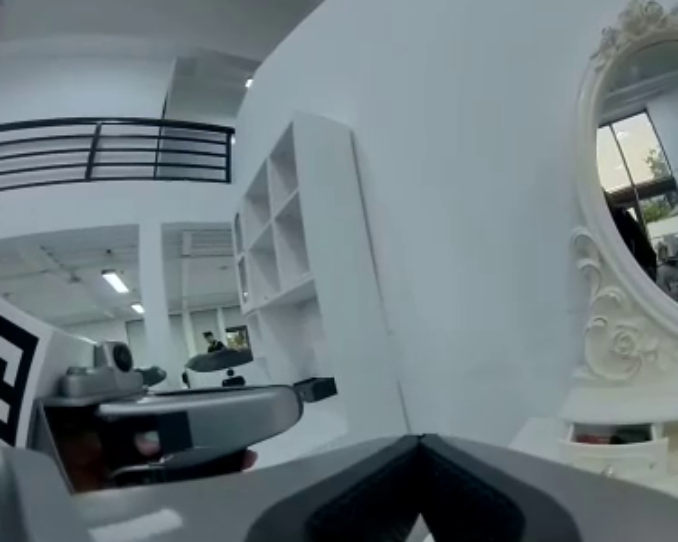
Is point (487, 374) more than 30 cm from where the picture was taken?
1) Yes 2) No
1
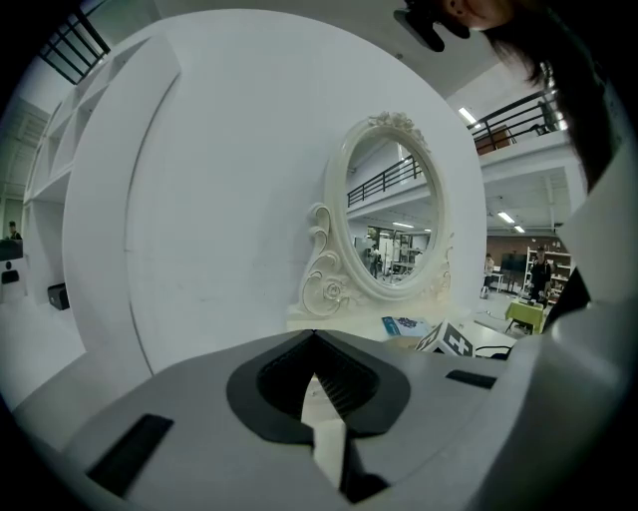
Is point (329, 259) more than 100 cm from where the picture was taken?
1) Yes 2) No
2
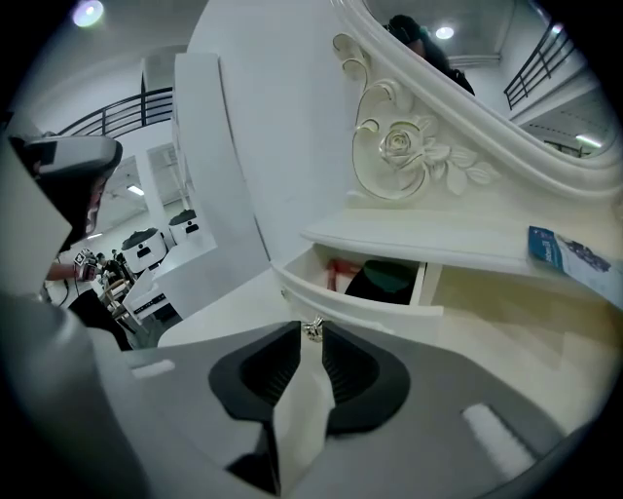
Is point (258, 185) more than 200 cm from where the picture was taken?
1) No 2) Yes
1
